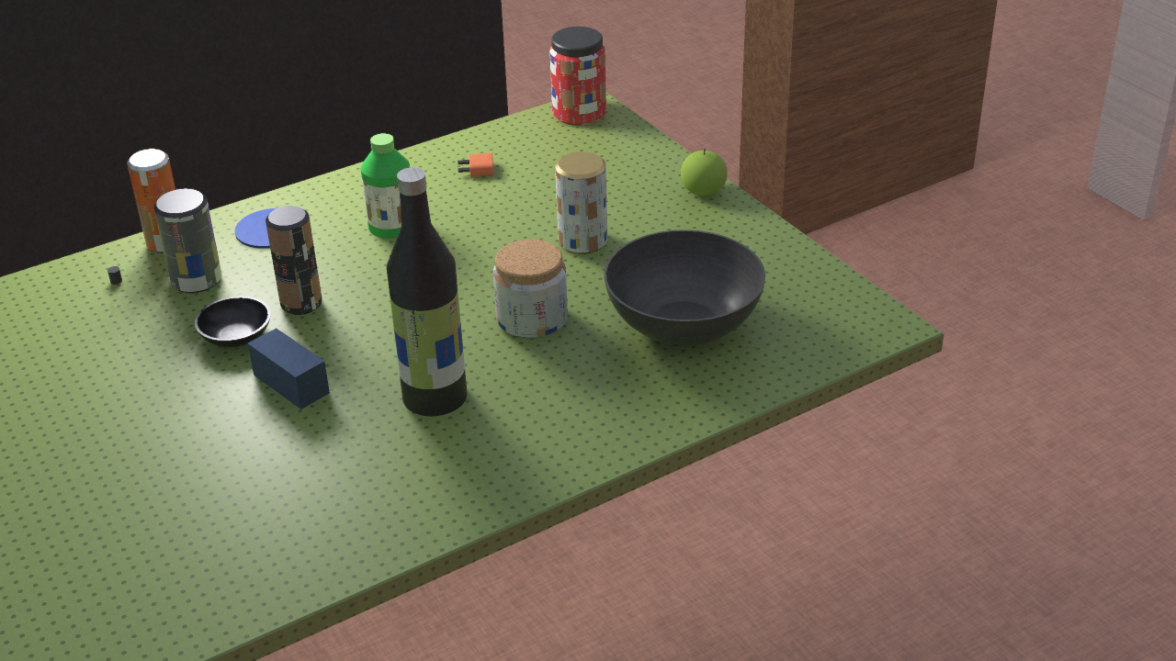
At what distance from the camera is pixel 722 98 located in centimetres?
414.3

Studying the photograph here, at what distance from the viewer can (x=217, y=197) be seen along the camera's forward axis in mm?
2547

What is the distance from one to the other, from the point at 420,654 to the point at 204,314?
0.900 metres

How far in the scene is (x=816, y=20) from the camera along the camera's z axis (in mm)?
3271

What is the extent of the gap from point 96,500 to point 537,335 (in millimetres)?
547

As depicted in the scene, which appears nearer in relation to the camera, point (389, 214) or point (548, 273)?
point (548, 273)

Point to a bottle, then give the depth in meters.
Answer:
[382, 186], 2.050 meters

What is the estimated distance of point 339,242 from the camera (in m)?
2.093

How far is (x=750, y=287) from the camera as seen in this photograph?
75.42 inches

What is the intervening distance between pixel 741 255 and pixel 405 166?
46.8 cm

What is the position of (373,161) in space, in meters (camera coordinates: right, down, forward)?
(-0.283, -0.223, 2.046)

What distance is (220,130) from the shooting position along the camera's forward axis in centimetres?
248.8

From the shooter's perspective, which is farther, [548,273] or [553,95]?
[553,95]

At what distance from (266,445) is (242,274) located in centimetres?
35.6

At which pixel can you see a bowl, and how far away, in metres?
[232,321], 1.945 metres

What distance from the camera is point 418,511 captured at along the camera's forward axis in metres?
1.664

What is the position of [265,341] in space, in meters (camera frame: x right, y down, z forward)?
(-0.382, 0.013, 1.838)

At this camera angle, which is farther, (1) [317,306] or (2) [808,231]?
(2) [808,231]

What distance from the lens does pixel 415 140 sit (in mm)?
2704
